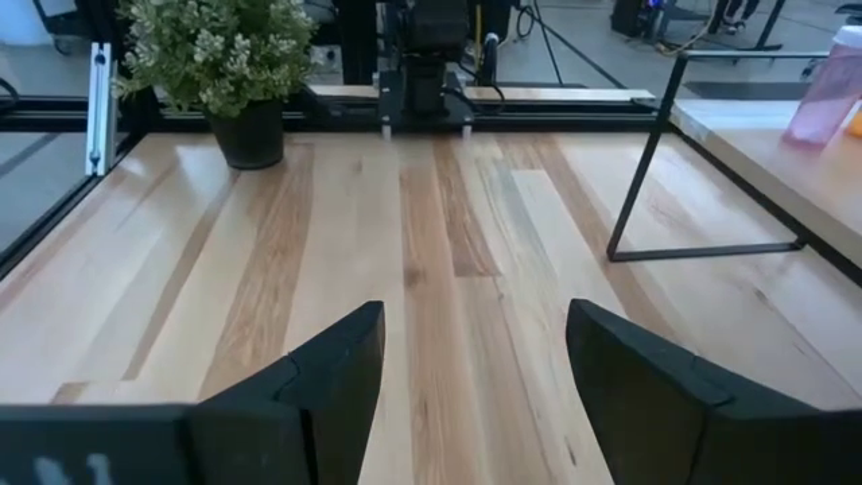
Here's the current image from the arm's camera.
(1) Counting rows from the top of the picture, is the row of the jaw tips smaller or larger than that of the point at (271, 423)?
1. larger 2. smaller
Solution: 2
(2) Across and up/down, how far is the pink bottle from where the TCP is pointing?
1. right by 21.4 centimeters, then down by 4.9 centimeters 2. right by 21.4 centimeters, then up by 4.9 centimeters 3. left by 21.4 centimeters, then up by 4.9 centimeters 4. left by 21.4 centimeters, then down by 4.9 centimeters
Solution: 2
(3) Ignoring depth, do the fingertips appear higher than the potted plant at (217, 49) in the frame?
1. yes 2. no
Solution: 2
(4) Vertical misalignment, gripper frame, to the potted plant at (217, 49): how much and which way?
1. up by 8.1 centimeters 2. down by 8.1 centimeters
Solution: 1
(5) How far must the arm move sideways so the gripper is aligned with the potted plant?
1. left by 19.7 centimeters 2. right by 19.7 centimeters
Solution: 1
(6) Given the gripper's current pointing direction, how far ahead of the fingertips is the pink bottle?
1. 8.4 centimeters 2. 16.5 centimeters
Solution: 2
